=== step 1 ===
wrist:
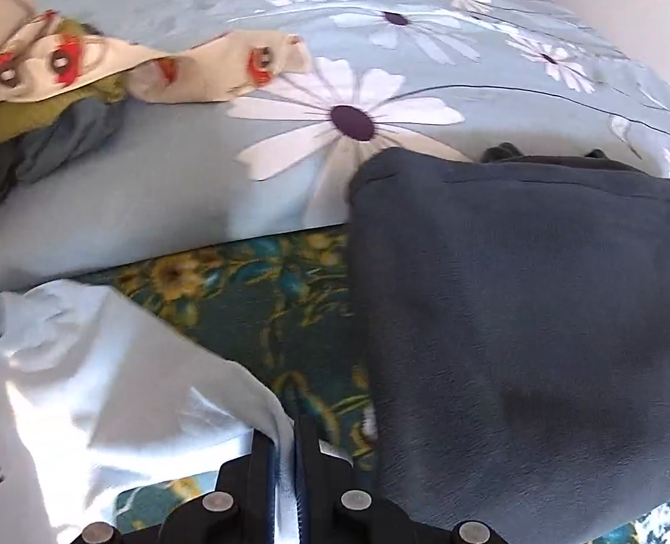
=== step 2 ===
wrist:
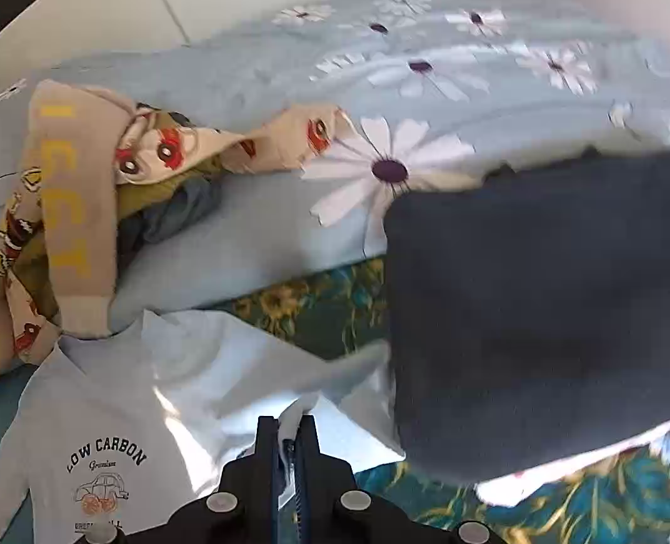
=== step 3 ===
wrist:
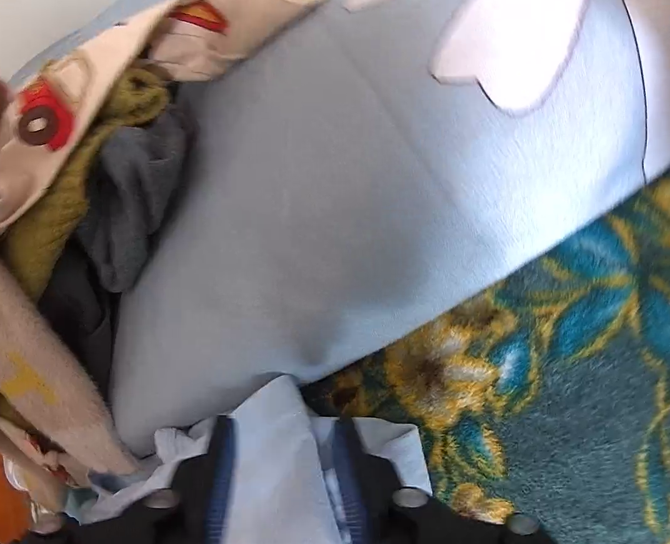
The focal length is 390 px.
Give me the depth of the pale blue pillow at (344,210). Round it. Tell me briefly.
Roughly 5in from the viewpoint.
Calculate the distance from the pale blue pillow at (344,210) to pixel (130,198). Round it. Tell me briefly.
Straight line: 4in.
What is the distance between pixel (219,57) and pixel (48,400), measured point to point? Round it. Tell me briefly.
9in
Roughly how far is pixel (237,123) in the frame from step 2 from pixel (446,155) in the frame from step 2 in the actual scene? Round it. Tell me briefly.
Straight line: 14in.
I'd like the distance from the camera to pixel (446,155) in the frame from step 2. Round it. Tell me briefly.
Close to 16in.
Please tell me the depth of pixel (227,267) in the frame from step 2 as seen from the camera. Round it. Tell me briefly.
Roughly 16in from the viewpoint.
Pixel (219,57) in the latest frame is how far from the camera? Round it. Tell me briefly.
Estimated at 7in.
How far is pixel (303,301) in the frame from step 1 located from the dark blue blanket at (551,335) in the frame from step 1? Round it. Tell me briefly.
Somewhere around 7in.
